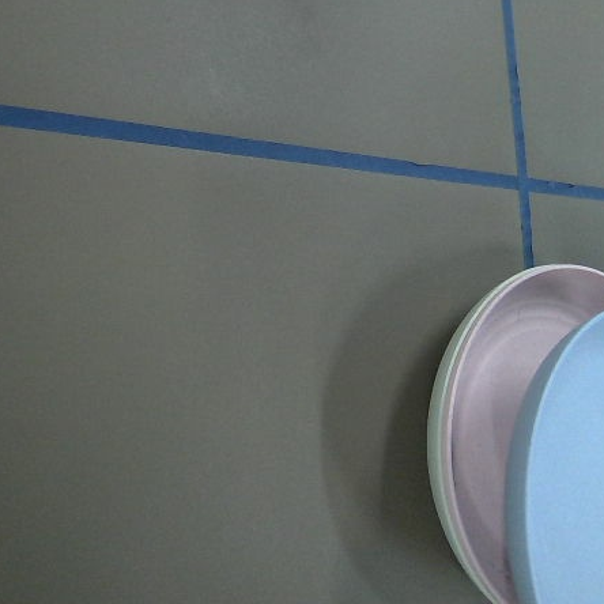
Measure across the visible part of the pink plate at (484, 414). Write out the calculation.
True size: about 19.1 cm
Opposite edges: (451, 548), (567, 266)
Size in the image = sqrt((567 - 451)^2 + (548 - 266)^2) = 305 px
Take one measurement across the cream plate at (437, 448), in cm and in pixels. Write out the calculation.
True size: about 19.2 cm
Opposite edges: (451, 547), (568, 264)
Size in the image = sqrt((568 - 451)^2 + (547 - 264)^2) = 306 px
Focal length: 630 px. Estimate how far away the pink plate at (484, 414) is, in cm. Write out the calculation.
Distance = focal length * true size / size in the image = 630 * 19.1 / 305 = 39.5 cm
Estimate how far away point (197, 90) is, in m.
0.34
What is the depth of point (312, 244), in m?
0.36
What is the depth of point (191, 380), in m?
0.32
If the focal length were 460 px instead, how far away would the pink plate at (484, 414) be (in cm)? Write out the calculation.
Distance = focal length * true size / size in the image = 460 * 19.1 / 305 = 28.8 cm
